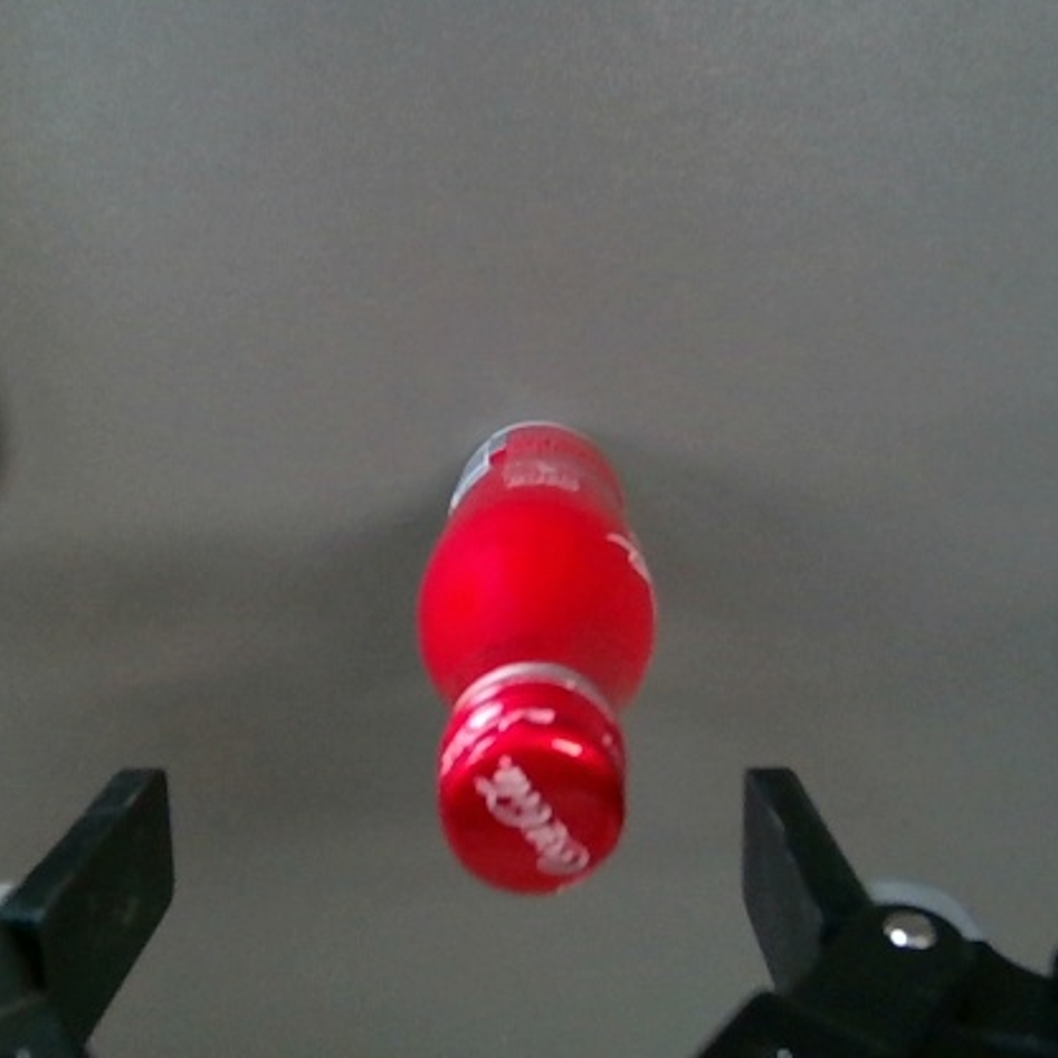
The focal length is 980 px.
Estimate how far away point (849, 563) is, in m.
0.318
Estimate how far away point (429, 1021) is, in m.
0.350
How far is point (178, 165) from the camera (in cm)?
29.7
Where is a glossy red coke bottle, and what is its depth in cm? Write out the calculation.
Position in the image: (537, 596)
Edges: (423, 658), (646, 658)
Size in the image = 646 - 423 = 223 px
Physical size ≈ 4.3 cm
Distance = focal length · physical size / size in the image = 980 · 4.3 / 223 = 18.9 cm
